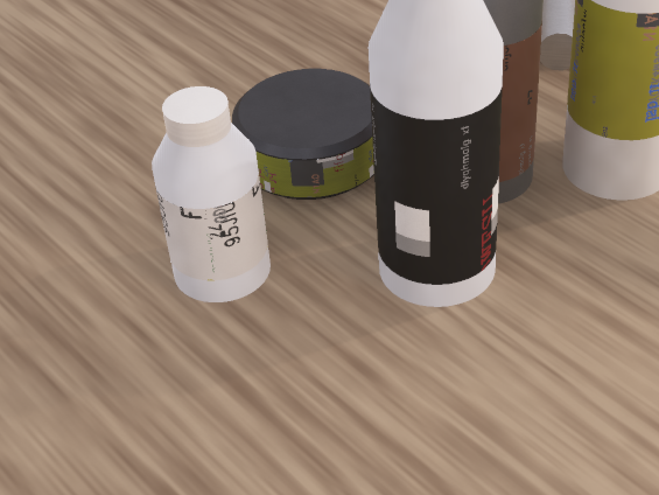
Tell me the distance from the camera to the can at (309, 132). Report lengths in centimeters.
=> 64.4 cm.
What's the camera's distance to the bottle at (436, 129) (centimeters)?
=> 51.6 cm.
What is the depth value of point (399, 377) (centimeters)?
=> 55.4 cm.
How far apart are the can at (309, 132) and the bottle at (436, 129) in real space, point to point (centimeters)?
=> 14.0 cm.
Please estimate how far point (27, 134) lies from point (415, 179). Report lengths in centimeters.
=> 28.6 cm.
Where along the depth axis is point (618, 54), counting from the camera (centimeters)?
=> 58.1 cm.
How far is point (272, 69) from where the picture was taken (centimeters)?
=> 75.7 cm.
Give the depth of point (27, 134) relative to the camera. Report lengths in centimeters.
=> 71.9 cm.
